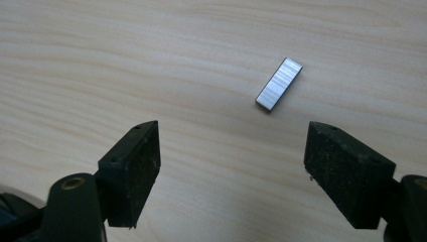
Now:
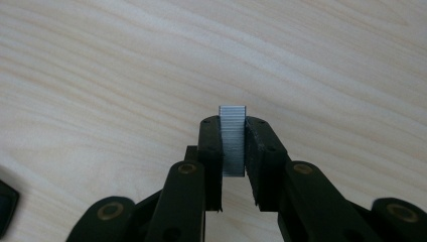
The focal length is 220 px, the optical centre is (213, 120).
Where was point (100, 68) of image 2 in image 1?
[112, 114]
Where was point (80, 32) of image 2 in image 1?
[96, 88]
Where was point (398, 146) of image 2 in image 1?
[416, 158]
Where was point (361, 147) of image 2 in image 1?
hidden
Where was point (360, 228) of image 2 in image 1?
on the gripper
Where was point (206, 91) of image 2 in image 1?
[200, 123]
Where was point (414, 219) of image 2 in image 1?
on the gripper
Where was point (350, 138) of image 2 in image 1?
hidden
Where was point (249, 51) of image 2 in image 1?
[234, 81]
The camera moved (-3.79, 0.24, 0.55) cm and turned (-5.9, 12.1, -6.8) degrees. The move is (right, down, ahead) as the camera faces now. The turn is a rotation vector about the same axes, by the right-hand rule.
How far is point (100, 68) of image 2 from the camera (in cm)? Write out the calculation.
Match in image 1: (112, 114)
Lens distortion: small
Without the rotation = (112, 114) rotated by (5.9, -12.1, 6.8) degrees = (50, 72)
Parallax in x = 50 - 100 = -50 px
Pixels from centre = 50 - 213 = -163 px
Depth = (focal length * move right - pixels from centre * move ahead) / parallax = (220 * (-3.79) - (-163) * 0.55) / (-50) = (-833.8 - (-89.65)) / (-50) = -744.15 / (-50) = 14.9 cm
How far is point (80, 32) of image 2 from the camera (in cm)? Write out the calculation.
Match in image 1: (96, 88)
Lens distortion: small
Without the rotation = (96, 88) rotated by (5.9, -12.1, 6.8) degrees = (31, 38)
Parallax in x = 31 - 80 = -49 px
Pixels from centre = 31 - 213 = -182 px
Depth = (focal length * move right - pixels from centre * move ahead) / parallax = (220 * (-3.79) - (-182) * 0.55) / (-49) = (-833.8 - (-100.1)) / (-49) = -733.7 / (-49) = 15.0 cm
